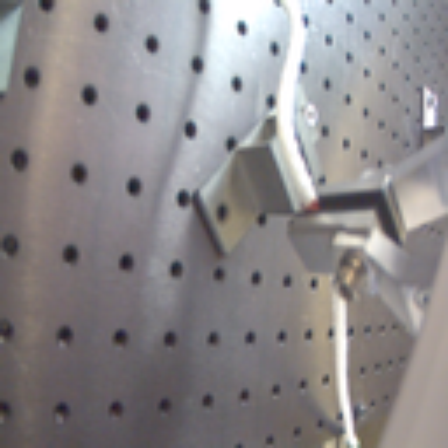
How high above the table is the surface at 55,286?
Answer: Approximately 0.0 cm
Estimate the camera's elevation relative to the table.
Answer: Approximately 14.6 cm
